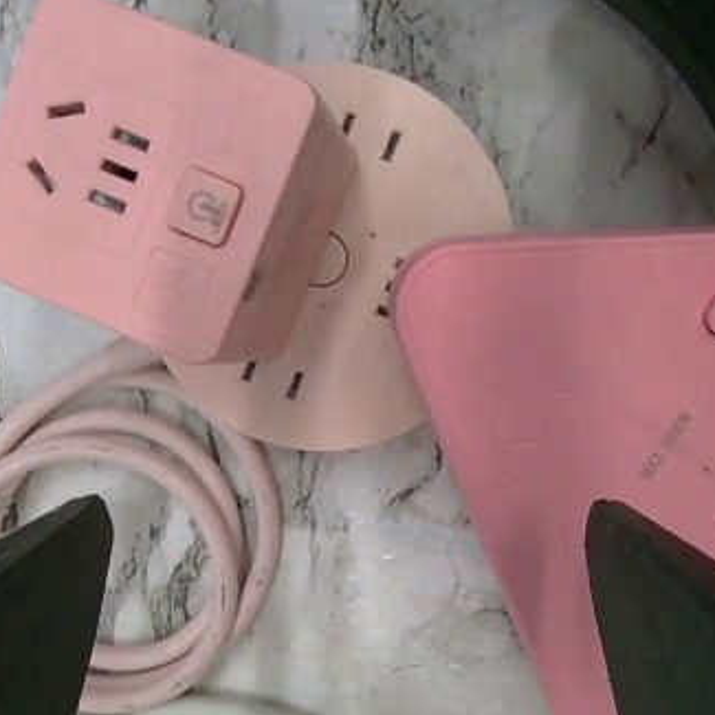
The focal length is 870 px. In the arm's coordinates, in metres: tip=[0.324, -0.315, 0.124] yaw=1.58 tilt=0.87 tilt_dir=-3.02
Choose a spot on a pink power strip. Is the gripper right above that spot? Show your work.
Pink power strip: at (689, 377)
Going straight down, the gripper lands at: (411, 470)
Error right in the picture ≈ 0.063 m
Error up in the picture ≈ 0.025 m
Picture right, in the arm's axes = (cos(yaw), sin(yaw)) = (cos(1.58), sin(1.58)) = (-0.009, 1.000)
Picture up, in the arm's axes = (-sin(yaw), cos(yaw)) = (-1.000, -0.009)
Move = error right × picture right + error up × picture up = 0.063 × (-0.009, 1.000) + 0.025 × (-1.000, -0.009) = (-0.026, 0.063) m
New position = tip + move = (0.324, -0.315) + (-0.026, 0.063) = (0.298, -0.252) m
Distance to move = √((-0.026)² + 0.063²) = 0.068 m
Lined up (within 0.02 m)? 0.068 ≥ 0.02, so no
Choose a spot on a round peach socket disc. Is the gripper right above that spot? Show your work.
Round peach socket disc: at (342, 390)
Going straight down, the gripper lands at: (411, 470)
Error right in the picture ≈ -0.016 m
Error up in the picture ≈ 0.023 m
Picture right, in the arm's axes = (cos(yaw), sin(yaw)) = (cos(1.58), sin(1.58)) = (-0.009, 1.000)
Picture up, in the arm's axes = (-sin(yaw), cos(yaw)) = (-1.000, -0.009)
Move = error right × picture right + error up × picture up = -0.016 × (-0.009, 1.000) + 0.023 × (-1.000, -0.009) = (-0.023, -0.016) m
New position = tip + move = (0.324, -0.315) + (-0.023, -0.016) = (0.301, -0.331) m
Distance to move = √((-0.023)² + (-0.016)²) = 0.028 m
Lined up (within 0.02 m)? 0.028 ≥ 0.02, so no
